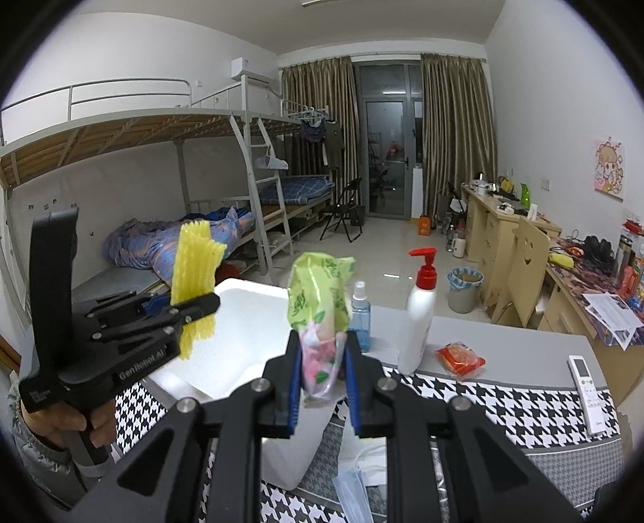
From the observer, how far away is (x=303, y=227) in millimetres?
3197

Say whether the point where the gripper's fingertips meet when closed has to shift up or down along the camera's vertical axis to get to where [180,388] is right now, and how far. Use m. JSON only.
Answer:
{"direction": "down", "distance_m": 0.056}

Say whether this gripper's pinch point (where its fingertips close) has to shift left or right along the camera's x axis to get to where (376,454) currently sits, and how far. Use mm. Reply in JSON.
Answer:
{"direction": "right", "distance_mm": 64}

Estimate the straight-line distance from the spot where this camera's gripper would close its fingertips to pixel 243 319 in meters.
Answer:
0.215

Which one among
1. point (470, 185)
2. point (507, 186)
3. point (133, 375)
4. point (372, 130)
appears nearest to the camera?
point (133, 375)

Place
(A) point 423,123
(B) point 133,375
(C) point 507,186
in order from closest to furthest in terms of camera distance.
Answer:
(B) point 133,375
(C) point 507,186
(A) point 423,123

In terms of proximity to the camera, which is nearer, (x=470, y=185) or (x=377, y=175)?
(x=470, y=185)

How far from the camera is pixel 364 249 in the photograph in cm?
276.8

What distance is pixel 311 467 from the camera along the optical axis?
231mm

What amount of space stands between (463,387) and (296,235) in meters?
3.041

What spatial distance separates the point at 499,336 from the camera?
1.286ft

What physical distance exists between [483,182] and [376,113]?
1970 mm

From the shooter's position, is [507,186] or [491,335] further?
[507,186]

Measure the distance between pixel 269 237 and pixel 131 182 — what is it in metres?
1.527

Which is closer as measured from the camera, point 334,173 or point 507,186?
point 507,186

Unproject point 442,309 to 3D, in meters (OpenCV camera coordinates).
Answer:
(0.900, 0.264, 1.697)

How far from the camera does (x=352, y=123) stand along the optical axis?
3235 millimetres

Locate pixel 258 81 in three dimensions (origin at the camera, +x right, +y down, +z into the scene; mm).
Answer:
(-991, -2982, 2862)

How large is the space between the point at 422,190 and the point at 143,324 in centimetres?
386.5

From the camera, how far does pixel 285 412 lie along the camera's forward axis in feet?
0.229

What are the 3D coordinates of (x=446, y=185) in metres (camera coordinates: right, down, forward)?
(1.793, -1.291, 3.102)

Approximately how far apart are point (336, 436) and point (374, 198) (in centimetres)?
396.1

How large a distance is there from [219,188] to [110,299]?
3042 millimetres

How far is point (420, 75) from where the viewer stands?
8.575ft

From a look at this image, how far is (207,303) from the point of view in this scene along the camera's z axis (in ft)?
0.600

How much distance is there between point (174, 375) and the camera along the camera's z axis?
17.2 centimetres

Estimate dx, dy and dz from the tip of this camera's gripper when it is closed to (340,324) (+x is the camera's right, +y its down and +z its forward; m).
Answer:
(0.007, -0.014, -0.020)
